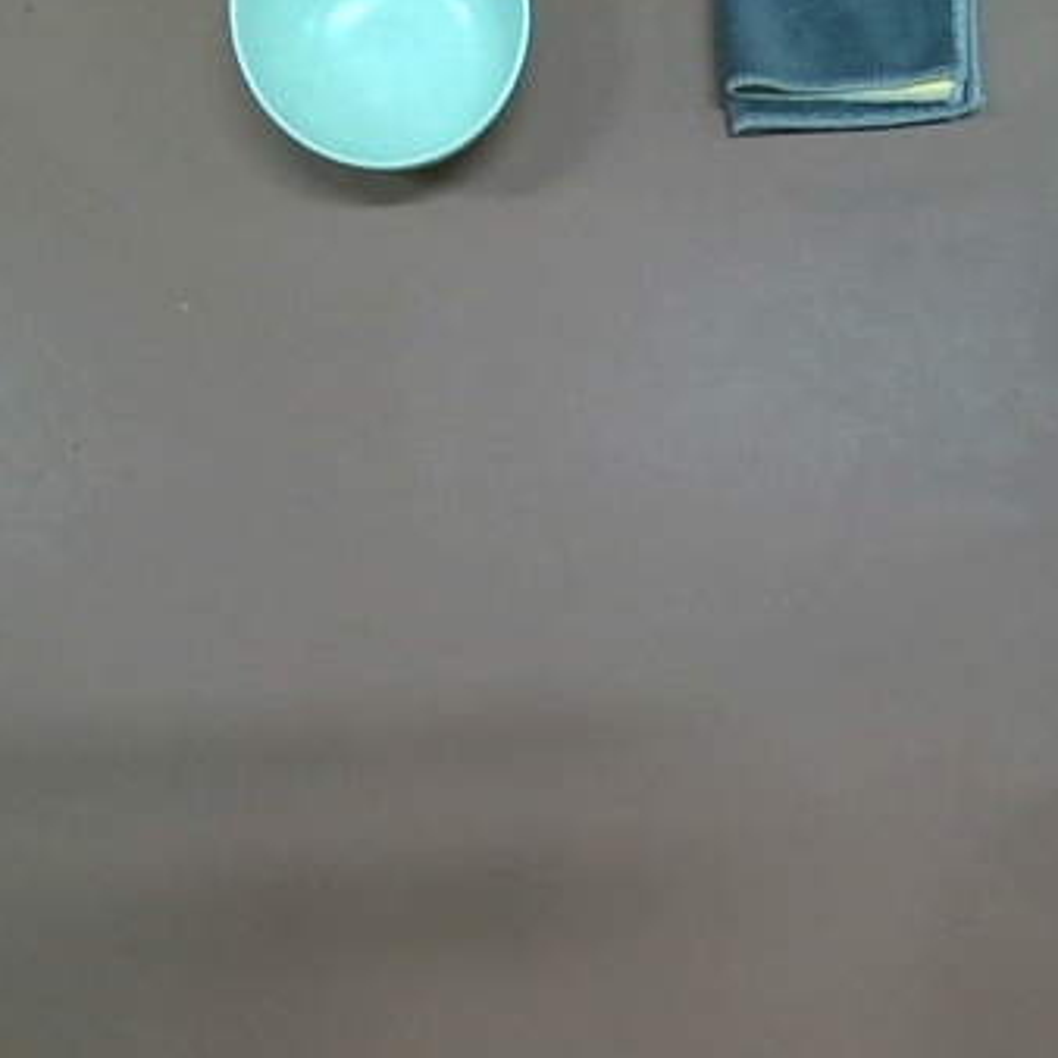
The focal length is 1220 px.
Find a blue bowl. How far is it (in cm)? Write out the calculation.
Pixel: (377, 23)
Endpoints: (233, 40), (527, 40)
Apparent span = 527 - 233 = 294 px
Physical span ~ 13.5 cm
Distance from the camera = focal length * physical span / apparent span = 1220 * 13.5 / 294 = 56.0 cm
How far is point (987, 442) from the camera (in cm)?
60.9
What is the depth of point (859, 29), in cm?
57.7
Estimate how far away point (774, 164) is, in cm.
59.5
